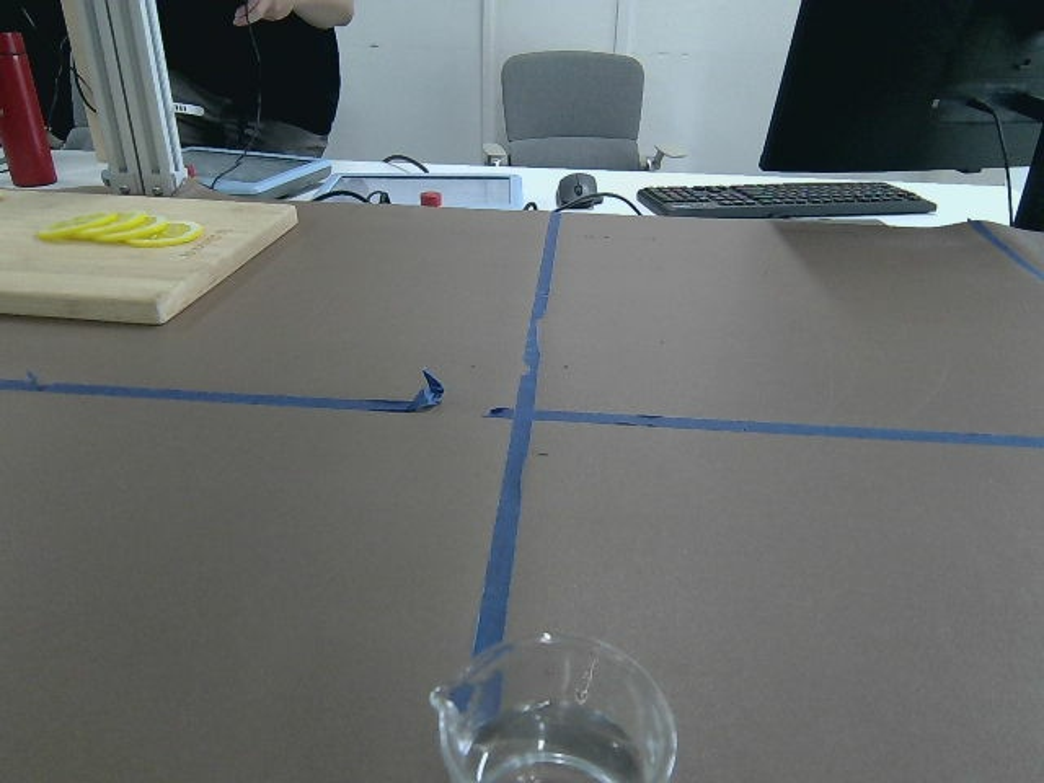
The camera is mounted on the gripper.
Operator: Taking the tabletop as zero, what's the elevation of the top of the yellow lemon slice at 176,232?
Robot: About 2.1 cm.
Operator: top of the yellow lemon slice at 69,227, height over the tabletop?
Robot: About 2.9 cm.
